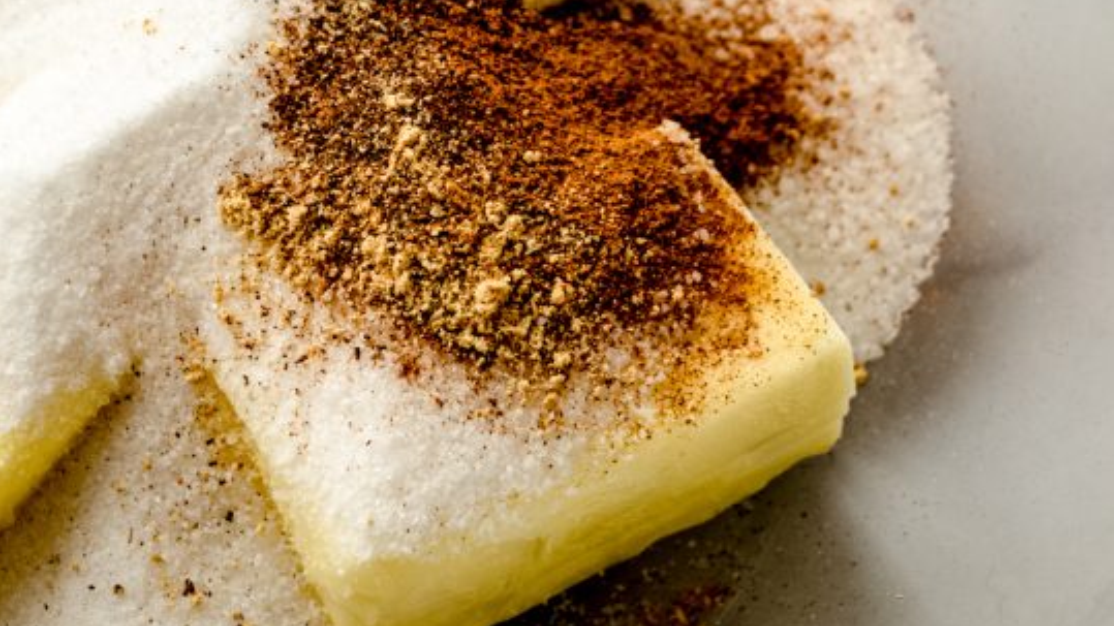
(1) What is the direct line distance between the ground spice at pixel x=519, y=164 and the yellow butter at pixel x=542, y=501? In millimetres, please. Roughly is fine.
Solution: About 36 millimetres
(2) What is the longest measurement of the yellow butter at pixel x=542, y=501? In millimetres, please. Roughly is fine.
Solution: About 60 millimetres
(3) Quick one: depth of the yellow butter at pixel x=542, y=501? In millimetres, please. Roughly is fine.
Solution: About 312 millimetres
